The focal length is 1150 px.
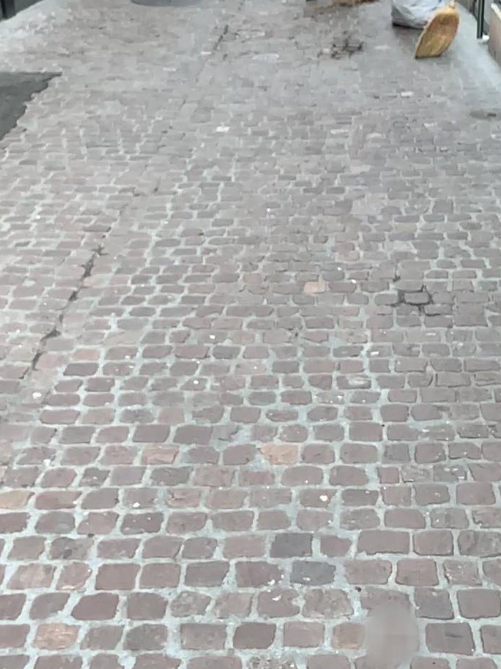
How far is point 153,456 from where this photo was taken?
10.3 feet

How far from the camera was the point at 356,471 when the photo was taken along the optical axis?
9.86ft

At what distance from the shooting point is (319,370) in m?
3.57

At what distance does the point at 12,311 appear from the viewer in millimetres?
4077

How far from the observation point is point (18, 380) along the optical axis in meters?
3.58

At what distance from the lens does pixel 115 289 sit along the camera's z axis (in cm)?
424

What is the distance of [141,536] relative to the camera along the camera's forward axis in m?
2.79

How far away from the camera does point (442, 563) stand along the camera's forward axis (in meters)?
2.61
